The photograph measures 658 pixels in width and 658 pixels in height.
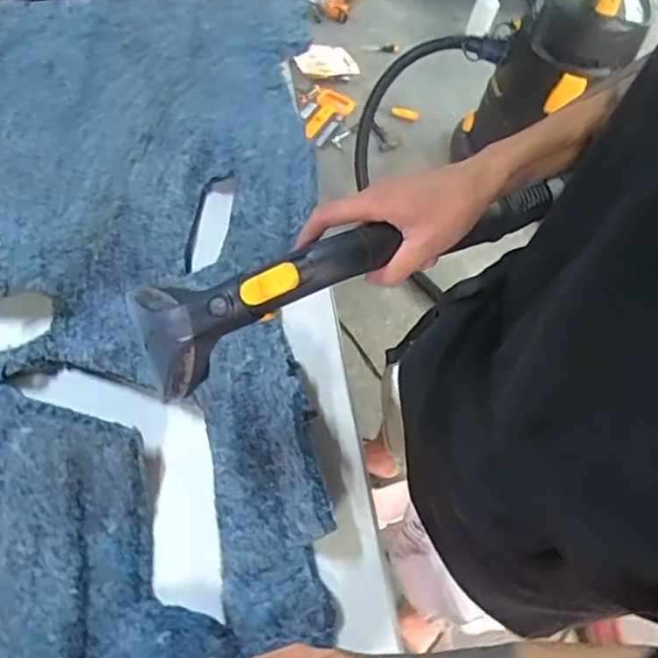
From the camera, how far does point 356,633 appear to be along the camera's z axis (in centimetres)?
54.7

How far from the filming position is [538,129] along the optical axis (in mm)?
433

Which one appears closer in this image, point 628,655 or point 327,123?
point 628,655

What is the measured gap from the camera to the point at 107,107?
0.841 metres

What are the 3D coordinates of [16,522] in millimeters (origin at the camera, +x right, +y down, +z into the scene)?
(-298, 184, 553)

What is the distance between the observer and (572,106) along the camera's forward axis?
0.432 m

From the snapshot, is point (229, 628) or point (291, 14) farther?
point (291, 14)

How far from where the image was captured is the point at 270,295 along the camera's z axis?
17.48 inches

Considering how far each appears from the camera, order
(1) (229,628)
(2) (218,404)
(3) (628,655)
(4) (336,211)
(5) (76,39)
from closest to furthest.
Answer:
(3) (628,655) < (4) (336,211) < (1) (229,628) < (2) (218,404) < (5) (76,39)

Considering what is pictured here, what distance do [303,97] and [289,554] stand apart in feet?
5.649

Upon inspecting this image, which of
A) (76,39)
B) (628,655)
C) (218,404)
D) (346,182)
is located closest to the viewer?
(628,655)

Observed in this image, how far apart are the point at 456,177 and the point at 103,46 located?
2.420 feet

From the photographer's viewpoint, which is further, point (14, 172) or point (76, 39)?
point (76, 39)

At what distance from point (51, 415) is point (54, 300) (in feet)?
0.546

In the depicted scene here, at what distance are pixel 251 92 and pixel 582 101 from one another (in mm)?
581

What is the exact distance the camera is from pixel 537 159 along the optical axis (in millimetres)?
435

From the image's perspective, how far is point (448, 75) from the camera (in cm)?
196.7

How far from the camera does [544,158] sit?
0.437 metres

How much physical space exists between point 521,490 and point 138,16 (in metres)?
0.921

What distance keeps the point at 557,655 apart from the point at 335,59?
2.089 metres

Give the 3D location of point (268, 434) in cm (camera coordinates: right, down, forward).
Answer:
(-6.5, 11.4, 63.5)

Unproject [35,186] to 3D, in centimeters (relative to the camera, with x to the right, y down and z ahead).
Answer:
(-38.8, -18.8, 76.1)

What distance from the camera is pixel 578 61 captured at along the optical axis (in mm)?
1501
